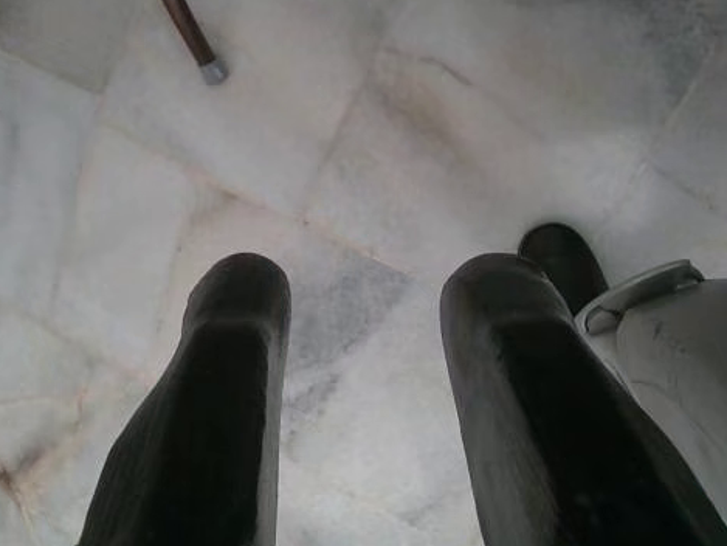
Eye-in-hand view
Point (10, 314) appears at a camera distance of 716 millimeters.
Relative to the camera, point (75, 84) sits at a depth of 661 millimeters.
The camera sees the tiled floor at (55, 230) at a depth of 688 millimeters.
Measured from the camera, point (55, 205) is 684 millimeters away.
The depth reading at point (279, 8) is 610 millimeters.
